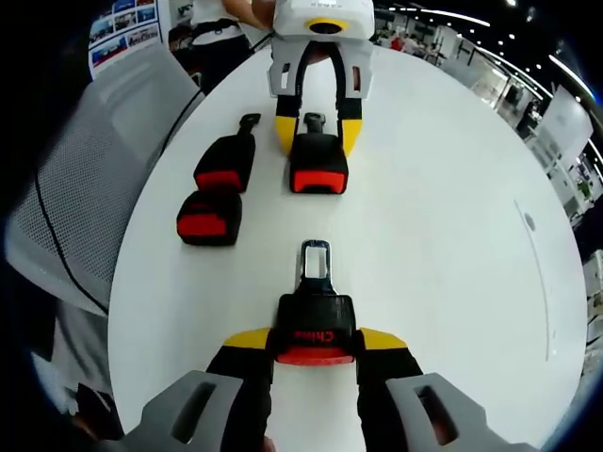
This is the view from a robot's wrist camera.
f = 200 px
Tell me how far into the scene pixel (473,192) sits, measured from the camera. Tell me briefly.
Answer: The range from the camera to pixel (473,192) is 20.8 centimeters.
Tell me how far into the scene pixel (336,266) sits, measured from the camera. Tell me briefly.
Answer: The range from the camera to pixel (336,266) is 15.7 centimeters.
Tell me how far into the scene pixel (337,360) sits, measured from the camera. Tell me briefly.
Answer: The range from the camera to pixel (337,360) is 10.2 centimeters.
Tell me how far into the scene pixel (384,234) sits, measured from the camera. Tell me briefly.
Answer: The range from the camera to pixel (384,234) is 17.2 centimeters.
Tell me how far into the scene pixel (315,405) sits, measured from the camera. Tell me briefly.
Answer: The range from the camera to pixel (315,405) is 10.6 centimeters.
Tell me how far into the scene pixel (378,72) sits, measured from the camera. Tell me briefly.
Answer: The range from the camera to pixel (378,72) is 41.9 centimeters.
